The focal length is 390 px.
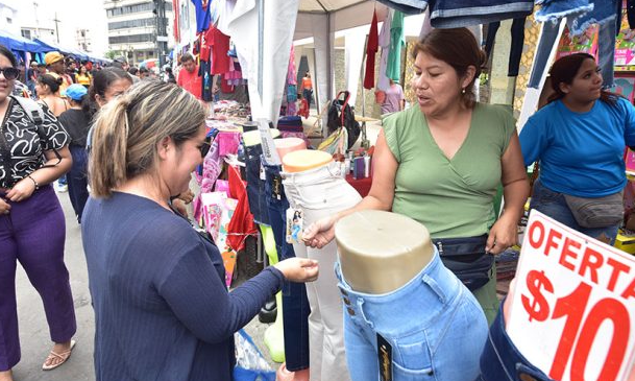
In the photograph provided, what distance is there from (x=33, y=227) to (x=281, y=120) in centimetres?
261

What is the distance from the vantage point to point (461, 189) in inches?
58.5

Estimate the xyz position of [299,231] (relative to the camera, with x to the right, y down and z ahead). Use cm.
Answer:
(-8, 18, 172)

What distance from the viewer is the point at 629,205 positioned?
3.53 m

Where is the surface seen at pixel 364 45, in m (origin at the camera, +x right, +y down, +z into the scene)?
(0.69, -2.14, 5.81)

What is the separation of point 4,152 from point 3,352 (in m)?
1.20

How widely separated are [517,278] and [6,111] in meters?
2.57

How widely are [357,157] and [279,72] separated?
0.88 metres

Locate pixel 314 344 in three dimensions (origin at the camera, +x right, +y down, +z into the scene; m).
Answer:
(-0.02, 0.80, 2.05)

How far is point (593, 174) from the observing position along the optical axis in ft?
7.86

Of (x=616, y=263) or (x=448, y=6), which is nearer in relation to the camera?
(x=616, y=263)

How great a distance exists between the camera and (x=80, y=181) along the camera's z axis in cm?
417

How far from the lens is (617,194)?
96.5 inches

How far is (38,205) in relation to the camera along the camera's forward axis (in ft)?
7.35

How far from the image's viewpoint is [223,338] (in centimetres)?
114

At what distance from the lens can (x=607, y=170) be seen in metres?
2.39

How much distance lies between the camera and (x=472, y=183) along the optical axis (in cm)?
148

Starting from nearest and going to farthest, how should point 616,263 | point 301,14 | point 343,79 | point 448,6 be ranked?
point 616,263
point 448,6
point 301,14
point 343,79

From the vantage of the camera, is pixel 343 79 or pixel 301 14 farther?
pixel 343 79

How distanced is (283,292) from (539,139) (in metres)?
1.81

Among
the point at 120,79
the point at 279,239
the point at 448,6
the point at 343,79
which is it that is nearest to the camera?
the point at 448,6

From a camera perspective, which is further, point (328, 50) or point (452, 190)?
point (328, 50)

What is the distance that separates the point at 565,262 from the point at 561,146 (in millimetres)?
2122
